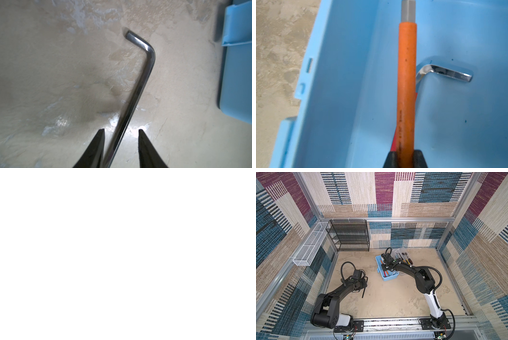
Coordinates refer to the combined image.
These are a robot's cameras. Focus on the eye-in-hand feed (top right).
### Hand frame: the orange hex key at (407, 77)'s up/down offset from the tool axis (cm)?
up by 4.4

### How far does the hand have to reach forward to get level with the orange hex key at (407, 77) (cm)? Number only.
1.6

